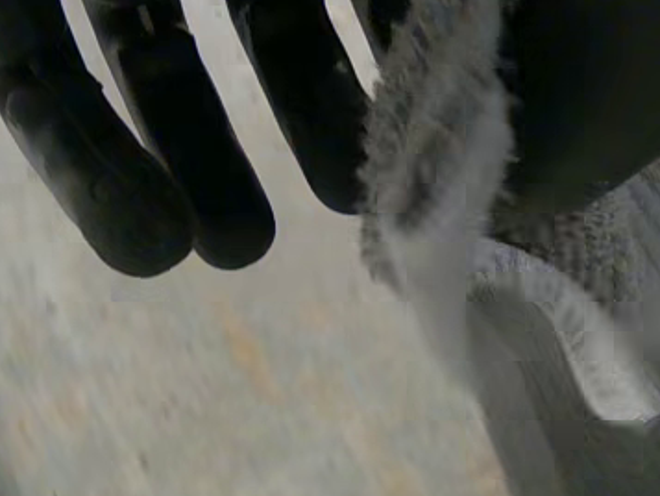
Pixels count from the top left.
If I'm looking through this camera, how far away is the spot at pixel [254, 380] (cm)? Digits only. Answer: 54.4
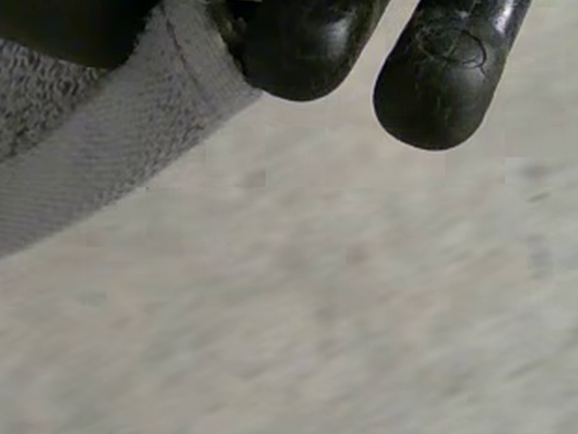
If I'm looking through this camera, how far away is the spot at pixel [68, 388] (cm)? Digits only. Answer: 53.5
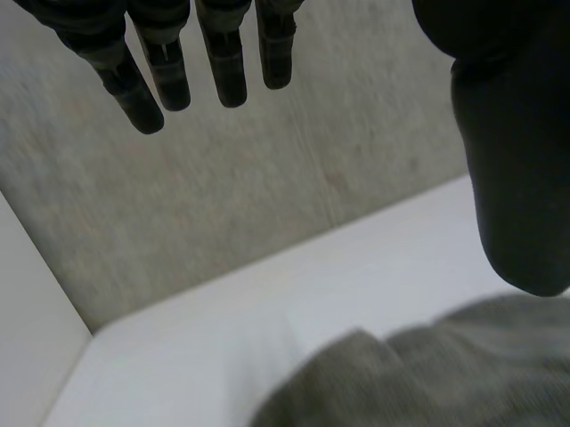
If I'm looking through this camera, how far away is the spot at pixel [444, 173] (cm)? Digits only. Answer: 79.0
